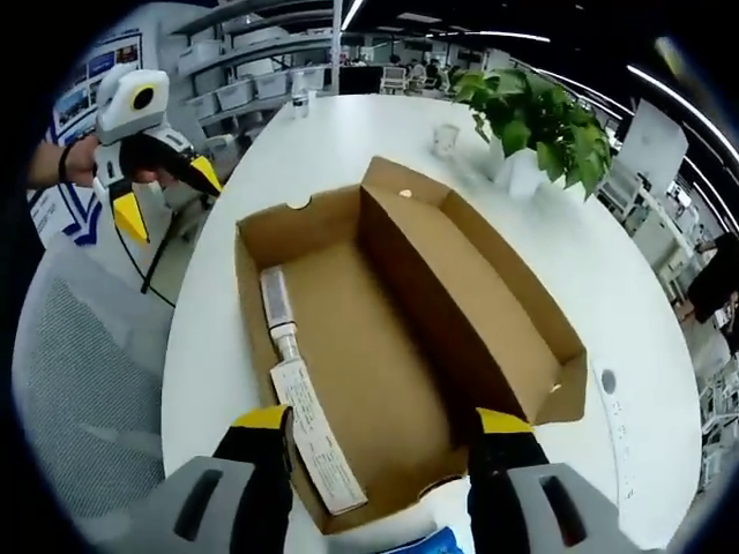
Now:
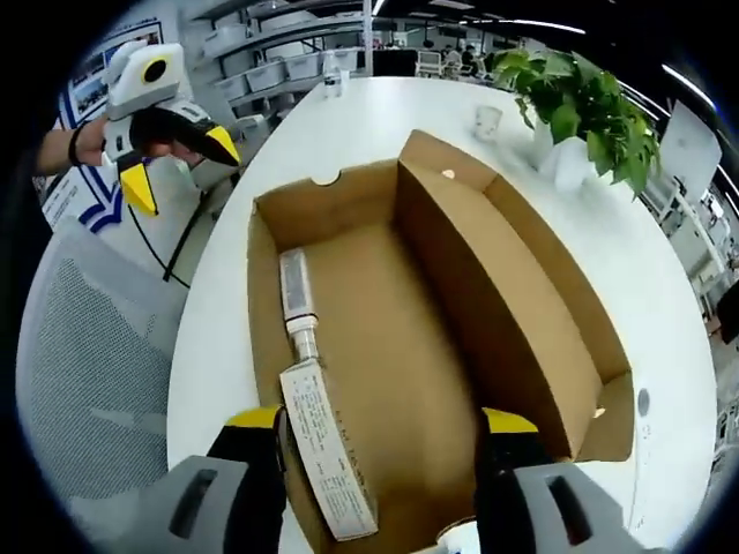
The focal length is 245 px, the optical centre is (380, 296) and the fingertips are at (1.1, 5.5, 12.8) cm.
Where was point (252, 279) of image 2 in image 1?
[242, 296]
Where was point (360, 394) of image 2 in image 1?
[339, 387]
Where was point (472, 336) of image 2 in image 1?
[433, 333]
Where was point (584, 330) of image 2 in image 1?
[536, 319]
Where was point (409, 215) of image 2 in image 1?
[372, 233]
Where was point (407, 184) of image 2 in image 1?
[369, 206]
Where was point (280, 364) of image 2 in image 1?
[269, 363]
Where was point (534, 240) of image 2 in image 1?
[486, 247]
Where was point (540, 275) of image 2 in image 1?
[492, 275]
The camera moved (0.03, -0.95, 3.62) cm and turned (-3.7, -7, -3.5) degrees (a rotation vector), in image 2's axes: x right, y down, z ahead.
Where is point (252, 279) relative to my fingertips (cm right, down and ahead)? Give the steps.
Same point in image 1: (242, 296)
Lens distortion: too large to triangulate
Depth ≈ 15.6 cm
Right of the camera ≈ -9.1 cm
Down from the camera ≈ -1.2 cm
Offset = (right, down, depth) − fingertips = (-9.1, -1.2, 15.6) − (1.1, 5.5, 12.8) = (-10.2, -6.7, 2.8) cm
Is that point where the fingertips would close? no
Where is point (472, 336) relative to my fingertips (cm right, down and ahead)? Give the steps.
Same point in image 1: (433, 333)
Lens distortion: too large to triangulate
Depth ≈ 19.0 cm
Right of the camera ≈ 7.6 cm
Down from the camera ≈ 3.3 cm
Offset = (right, down, depth) − fingertips = (7.6, 3.3, 19.0) − (1.1, 5.5, 12.8) = (6.5, -2.2, 6.2) cm
Is that point where the fingertips would close? no
